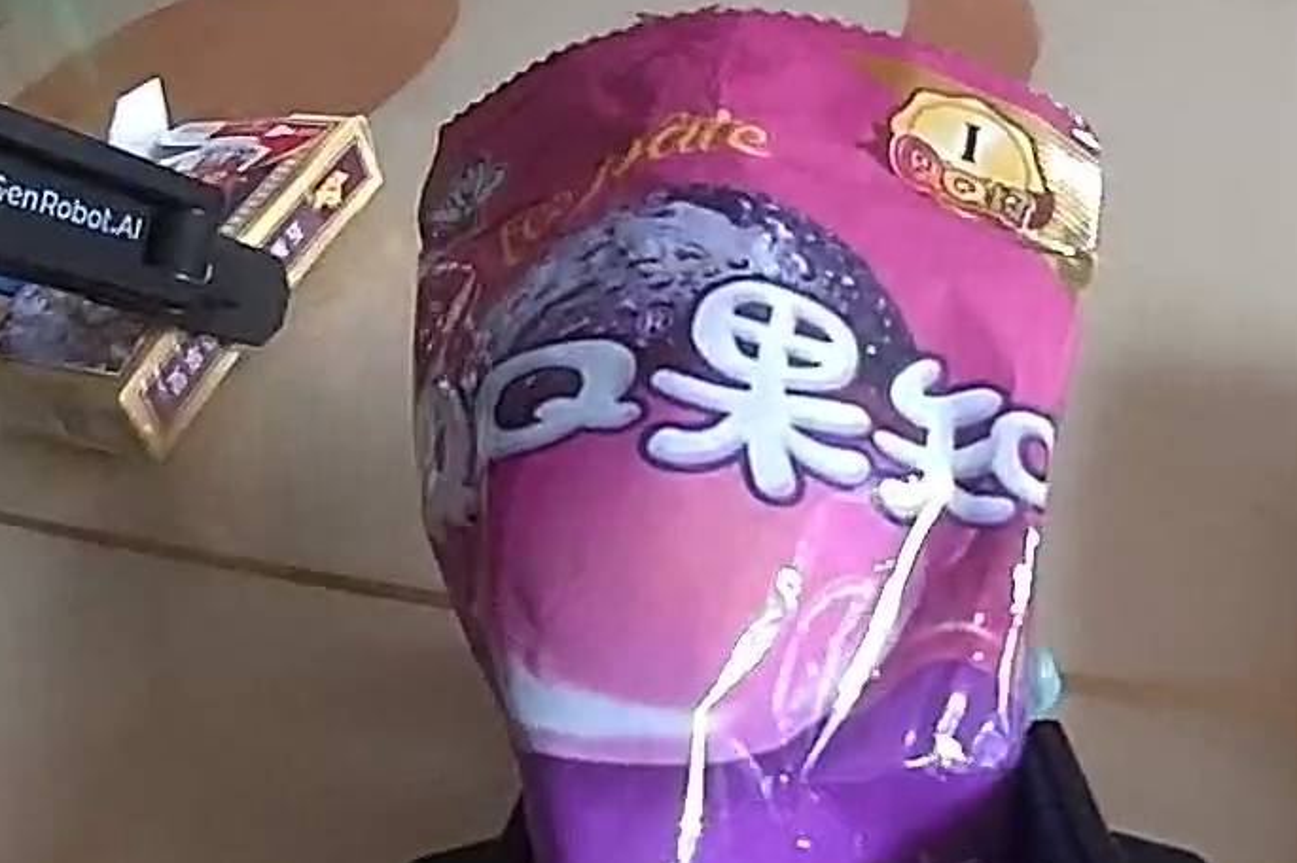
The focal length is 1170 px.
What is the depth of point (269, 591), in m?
0.185
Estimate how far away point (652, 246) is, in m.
0.100
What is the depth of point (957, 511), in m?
0.103
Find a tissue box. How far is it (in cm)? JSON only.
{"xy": [69, 369], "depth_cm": 19.4}
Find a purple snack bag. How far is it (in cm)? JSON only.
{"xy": [741, 360], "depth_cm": 9.7}
